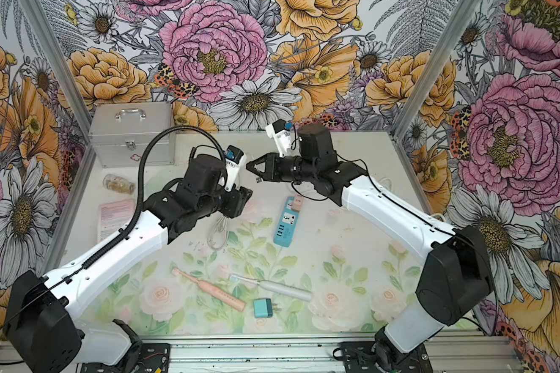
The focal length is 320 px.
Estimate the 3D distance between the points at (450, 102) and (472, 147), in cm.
16.4
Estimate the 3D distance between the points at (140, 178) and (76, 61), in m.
0.67
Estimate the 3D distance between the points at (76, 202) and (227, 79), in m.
0.65
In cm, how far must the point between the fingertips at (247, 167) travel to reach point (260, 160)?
5.1
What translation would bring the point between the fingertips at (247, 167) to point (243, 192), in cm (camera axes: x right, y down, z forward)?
-1.3, 5.4, -11.1
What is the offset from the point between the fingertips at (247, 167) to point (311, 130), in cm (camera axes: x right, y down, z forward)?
12.6, -7.8, -15.3
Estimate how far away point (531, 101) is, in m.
0.72
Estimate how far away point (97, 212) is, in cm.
97.2
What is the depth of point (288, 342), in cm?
79.2
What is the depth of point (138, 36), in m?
0.97
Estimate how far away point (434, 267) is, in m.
0.45
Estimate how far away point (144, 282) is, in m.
0.88
